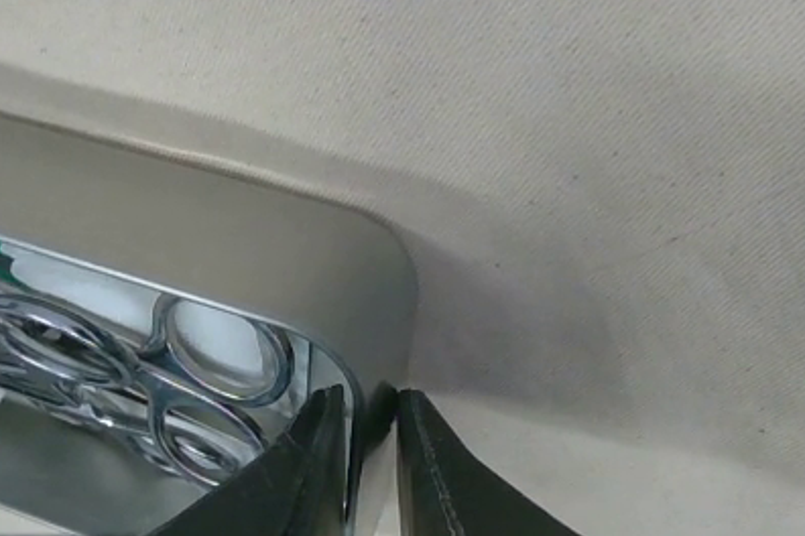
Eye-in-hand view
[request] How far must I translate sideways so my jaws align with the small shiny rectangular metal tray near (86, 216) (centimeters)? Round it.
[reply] left: 5 centimeters
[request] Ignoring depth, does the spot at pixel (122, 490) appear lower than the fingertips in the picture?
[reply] yes
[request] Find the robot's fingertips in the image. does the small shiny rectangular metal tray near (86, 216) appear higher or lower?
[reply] higher
